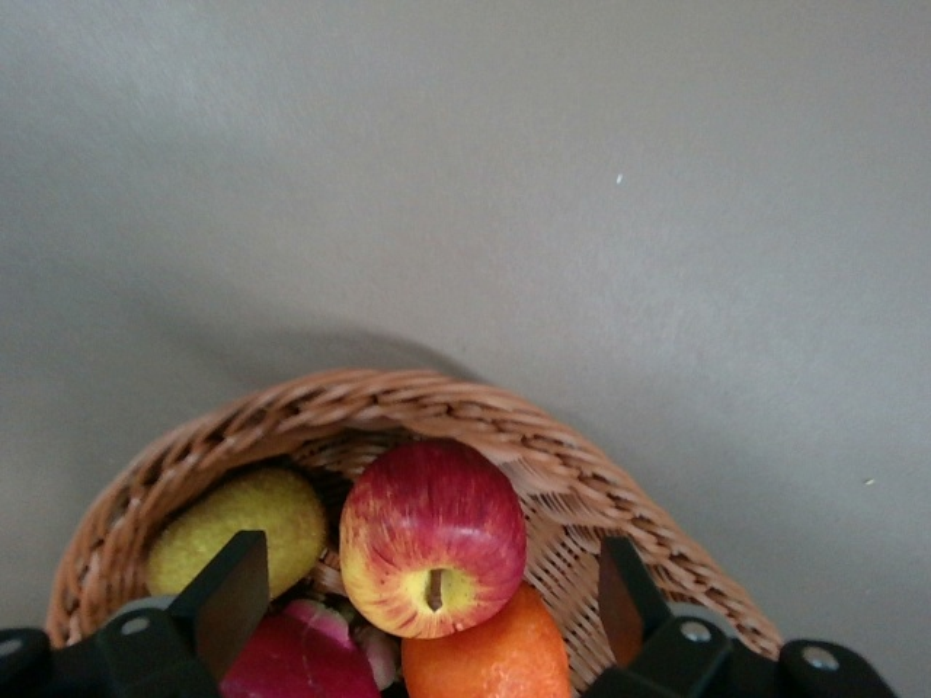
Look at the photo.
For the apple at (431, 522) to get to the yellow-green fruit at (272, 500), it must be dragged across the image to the left.
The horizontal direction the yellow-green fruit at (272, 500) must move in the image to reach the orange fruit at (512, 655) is right.
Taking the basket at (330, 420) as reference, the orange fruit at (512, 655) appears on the right side in the photo.
